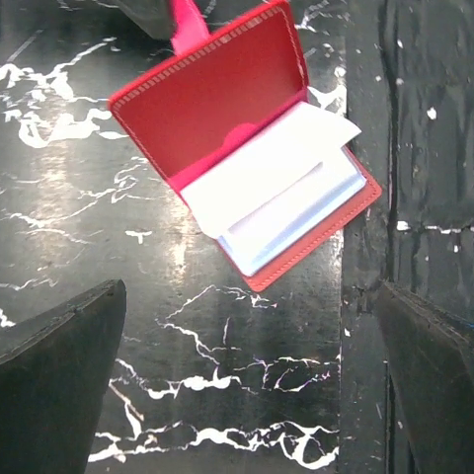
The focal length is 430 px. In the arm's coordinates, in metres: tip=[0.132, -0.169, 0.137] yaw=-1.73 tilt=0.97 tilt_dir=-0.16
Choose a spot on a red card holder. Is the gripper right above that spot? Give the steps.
Red card holder: pixel (203, 101)
Where the gripper would land: (252, 287)
Offset right in the image ~ -0.025 m
Offset up in the image ~ 0.100 m
Image right, in the arm's axes = (cos(yaw), sin(yaw)) = (cos(-1.73), sin(-1.73)) = (-0.159, -0.987)
Image up, in the arm's axes = (-sin(yaw), cos(yaw)) = (0.987, -0.159)
Move = offset right * image right + offset up * image up = -0.025 * (-0.159, -0.987) + 0.100 * (0.987, -0.159) = (0.103, 0.009) m
Goal = tip + move = (0.132, -0.169) + (0.103, 0.009) = (0.235, -0.160) m
Distance to move = sqrt(0.103**2 + 0.009**2) = 0.103 m
Lined up (within 0.02 m)? 0.103 >= 0.02, so no
